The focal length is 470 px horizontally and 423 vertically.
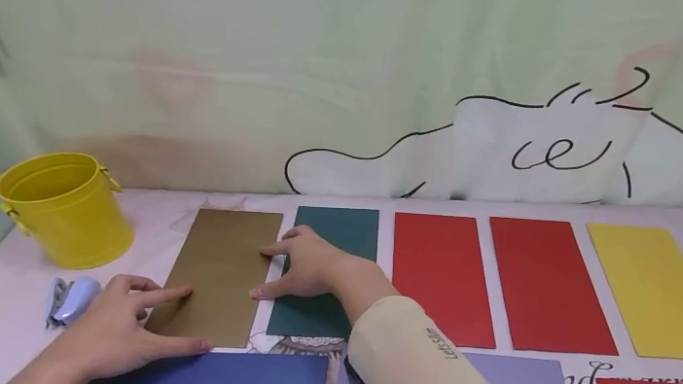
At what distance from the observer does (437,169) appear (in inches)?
24.36

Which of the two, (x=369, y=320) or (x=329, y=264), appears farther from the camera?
(x=329, y=264)

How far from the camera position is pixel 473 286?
0.52 metres

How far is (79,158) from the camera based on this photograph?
1.770 feet

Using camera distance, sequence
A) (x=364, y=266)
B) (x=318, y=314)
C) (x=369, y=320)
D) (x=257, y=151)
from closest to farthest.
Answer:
(x=369, y=320) → (x=364, y=266) → (x=318, y=314) → (x=257, y=151)

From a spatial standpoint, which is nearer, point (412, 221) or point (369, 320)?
point (369, 320)

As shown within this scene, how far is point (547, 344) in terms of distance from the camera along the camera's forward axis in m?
0.45

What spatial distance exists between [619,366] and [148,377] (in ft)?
1.50

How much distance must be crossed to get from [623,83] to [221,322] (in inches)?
19.79

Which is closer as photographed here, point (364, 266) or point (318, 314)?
point (364, 266)

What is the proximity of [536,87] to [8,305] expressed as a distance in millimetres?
611

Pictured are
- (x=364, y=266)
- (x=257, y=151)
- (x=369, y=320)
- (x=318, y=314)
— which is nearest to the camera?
(x=369, y=320)

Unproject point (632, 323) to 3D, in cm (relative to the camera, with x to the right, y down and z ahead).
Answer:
(31.6, 15.7, 46.5)

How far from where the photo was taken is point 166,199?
2.151ft

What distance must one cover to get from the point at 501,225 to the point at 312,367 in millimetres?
322

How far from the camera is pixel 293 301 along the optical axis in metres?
0.51

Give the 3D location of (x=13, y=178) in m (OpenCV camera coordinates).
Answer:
(-0.340, -0.013, 0.524)

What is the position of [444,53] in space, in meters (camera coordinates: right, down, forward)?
(0.107, -0.156, 0.490)

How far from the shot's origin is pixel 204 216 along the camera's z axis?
2.051 feet

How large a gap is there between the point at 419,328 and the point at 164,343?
246 millimetres

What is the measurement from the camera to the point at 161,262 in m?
0.56

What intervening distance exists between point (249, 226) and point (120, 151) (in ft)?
0.65

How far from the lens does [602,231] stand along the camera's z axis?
58.6 centimetres
